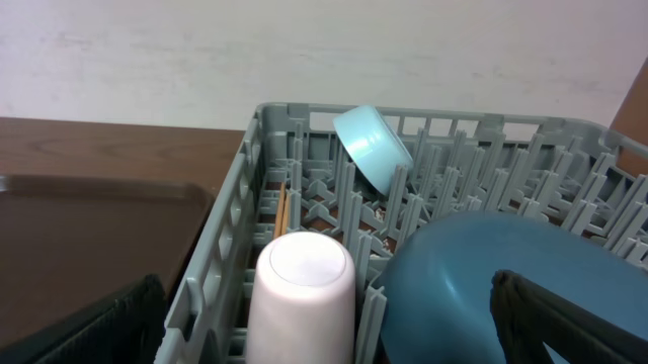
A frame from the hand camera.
the blue cup seen at (374,147) longest dimension:
0.092 metres.
camera proximity the plate seen at (457,268) vs the chopsticks seen at (281,211):
The plate.
